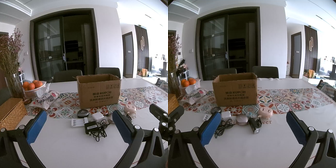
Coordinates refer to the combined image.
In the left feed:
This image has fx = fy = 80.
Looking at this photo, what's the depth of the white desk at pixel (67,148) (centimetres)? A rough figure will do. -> In this image, the depth of the white desk at pixel (67,148) is roughly 21 centimetres.
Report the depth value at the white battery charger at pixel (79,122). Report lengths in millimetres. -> The white battery charger at pixel (79,122) has a depth from the camera of 325 millimetres.
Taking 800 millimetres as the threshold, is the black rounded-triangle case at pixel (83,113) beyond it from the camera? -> No
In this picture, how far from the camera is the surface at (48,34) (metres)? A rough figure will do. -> The distance between the lens and the surface at (48,34) is 1.48 metres.
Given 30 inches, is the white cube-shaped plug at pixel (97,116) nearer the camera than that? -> Yes
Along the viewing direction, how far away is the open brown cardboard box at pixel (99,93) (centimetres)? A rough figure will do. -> From where the picture was taken, the open brown cardboard box at pixel (99,93) is about 40 centimetres away.
